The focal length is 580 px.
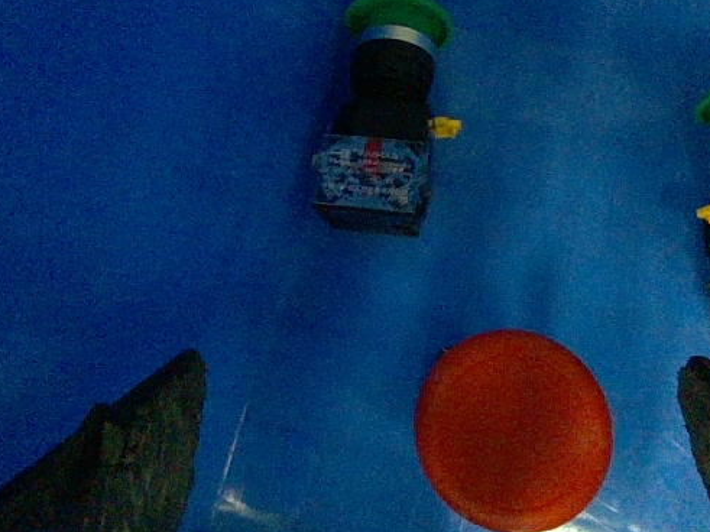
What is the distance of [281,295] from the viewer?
0.668 feet

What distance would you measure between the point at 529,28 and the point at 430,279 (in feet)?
0.366

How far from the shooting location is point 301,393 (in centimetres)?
19.5

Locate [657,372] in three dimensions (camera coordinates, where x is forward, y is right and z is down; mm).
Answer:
(184, 99, 35)

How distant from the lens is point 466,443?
0.363 feet

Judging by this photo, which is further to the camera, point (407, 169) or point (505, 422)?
point (407, 169)

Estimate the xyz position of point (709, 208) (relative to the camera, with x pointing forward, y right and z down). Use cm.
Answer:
(17.6, 11.3, -1.8)

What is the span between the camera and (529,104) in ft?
0.707

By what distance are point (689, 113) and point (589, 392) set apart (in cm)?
14.9

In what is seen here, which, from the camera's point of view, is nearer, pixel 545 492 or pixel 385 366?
pixel 545 492

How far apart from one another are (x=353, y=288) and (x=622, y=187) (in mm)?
104

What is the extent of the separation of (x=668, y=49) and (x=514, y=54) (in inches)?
2.34

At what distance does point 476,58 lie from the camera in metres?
0.223

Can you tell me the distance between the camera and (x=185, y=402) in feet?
0.302

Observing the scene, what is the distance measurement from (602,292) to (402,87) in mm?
97

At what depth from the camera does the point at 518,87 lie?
21.8cm

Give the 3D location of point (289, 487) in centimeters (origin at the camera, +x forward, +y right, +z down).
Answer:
(18.8, -2.1, 7.1)

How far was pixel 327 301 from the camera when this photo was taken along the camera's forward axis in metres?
0.203

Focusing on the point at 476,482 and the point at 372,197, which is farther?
the point at 372,197

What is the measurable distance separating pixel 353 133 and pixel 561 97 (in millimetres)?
88

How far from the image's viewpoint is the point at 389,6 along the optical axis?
0.195 meters
